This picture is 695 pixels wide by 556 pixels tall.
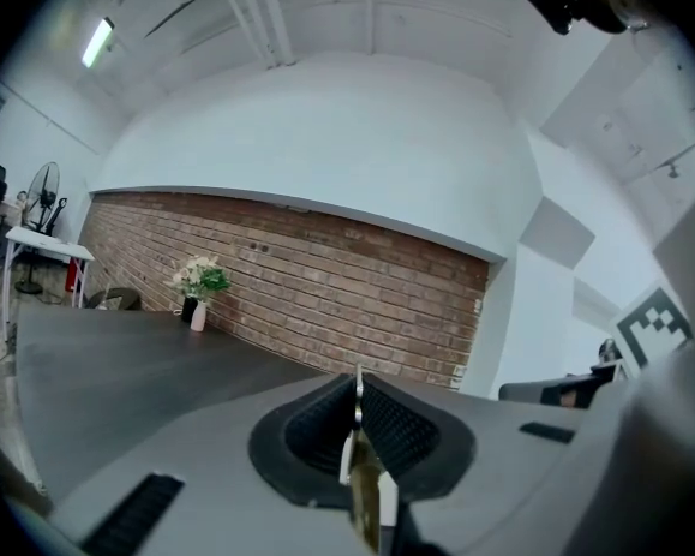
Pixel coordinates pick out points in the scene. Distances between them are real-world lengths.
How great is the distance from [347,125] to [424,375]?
4.108 feet

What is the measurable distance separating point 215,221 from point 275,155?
1.670 feet

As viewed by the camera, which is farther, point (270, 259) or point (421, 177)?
point (270, 259)

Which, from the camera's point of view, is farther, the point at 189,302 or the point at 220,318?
the point at 220,318

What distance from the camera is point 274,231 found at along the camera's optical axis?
0.851 m

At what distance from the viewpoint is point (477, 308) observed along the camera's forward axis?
71.6cm

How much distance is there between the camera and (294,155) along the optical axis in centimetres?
76.0

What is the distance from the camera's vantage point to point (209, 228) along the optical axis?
0.896 metres

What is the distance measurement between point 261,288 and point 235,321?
8.29 inches

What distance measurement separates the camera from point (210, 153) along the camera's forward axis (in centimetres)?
83.8

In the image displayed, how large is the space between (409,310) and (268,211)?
0.843 meters

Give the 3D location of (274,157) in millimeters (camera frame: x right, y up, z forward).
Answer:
(-364, 594, 770)

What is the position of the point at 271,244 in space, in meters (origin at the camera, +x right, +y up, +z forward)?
(-0.368, 0.164, 0.841)

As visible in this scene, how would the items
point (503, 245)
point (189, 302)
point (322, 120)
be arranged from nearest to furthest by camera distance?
1. point (503, 245)
2. point (189, 302)
3. point (322, 120)

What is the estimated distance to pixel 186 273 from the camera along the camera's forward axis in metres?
0.577

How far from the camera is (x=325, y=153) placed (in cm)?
74.5

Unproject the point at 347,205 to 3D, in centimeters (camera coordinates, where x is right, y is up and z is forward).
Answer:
(-0.1, 28.8, 69.4)

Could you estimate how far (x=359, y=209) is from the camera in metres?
0.688

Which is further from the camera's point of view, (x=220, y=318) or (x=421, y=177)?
(x=220, y=318)

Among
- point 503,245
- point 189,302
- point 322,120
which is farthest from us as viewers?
point 322,120

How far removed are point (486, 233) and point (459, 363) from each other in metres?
0.581

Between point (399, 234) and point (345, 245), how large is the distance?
0.827ft

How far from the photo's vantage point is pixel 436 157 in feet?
2.289
